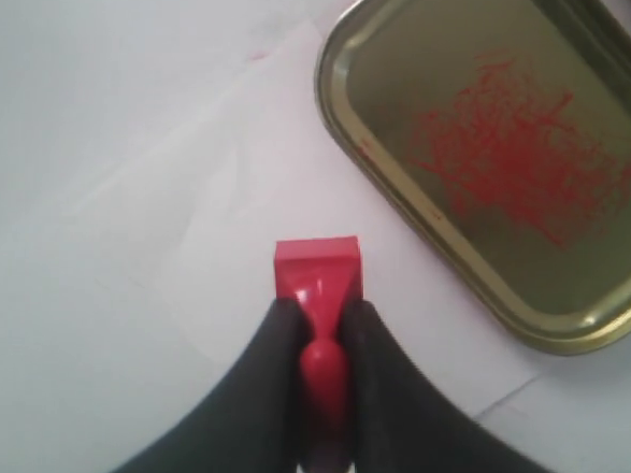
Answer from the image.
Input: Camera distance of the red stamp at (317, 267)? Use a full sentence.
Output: The red stamp at (317, 267) is at a depth of 113 millimetres.
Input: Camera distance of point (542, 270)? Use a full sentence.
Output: Point (542, 270) is at a depth of 183 millimetres.
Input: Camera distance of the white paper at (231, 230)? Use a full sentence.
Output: The white paper at (231, 230) is at a depth of 187 millimetres.
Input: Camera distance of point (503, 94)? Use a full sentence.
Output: Point (503, 94) is at a depth of 171 millimetres.
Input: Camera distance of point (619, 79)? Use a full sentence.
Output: Point (619, 79) is at a depth of 168 millimetres.
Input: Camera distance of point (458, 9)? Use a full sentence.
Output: Point (458, 9) is at a depth of 167 millimetres.
